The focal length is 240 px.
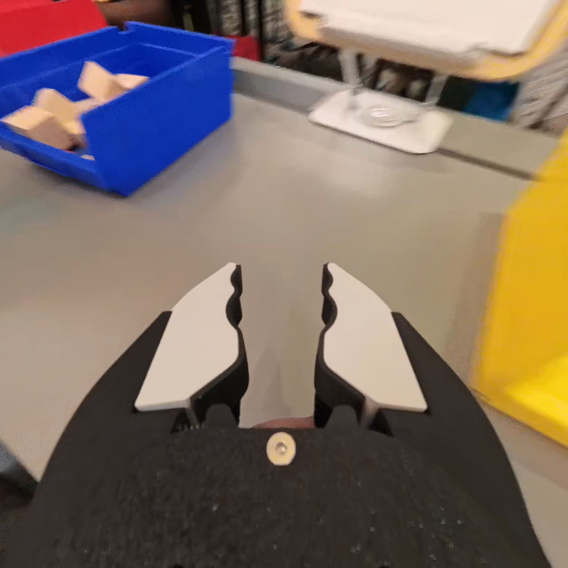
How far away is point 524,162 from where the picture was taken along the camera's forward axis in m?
0.386

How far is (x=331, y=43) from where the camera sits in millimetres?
337

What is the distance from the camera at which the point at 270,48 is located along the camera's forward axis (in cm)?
278.0

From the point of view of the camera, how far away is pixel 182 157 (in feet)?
1.220

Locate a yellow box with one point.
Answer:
(528, 307)

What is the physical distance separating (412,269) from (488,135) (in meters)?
0.375

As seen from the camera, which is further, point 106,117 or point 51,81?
point 51,81

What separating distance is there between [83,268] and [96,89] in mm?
292

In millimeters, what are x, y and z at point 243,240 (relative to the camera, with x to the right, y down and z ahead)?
(-49, -52, 284)

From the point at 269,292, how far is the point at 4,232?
323 millimetres

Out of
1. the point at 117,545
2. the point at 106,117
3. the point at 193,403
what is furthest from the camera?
the point at 106,117

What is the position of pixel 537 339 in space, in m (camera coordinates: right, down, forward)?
(0.160, 0.035, 0.150)

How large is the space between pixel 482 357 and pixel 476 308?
54mm

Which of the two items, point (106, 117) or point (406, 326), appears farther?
point (106, 117)

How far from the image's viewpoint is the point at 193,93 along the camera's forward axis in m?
0.336

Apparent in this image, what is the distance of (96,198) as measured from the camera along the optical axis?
1.038 ft

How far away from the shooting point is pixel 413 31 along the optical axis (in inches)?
11.12

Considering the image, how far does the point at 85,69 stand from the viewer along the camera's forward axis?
37.3 centimetres
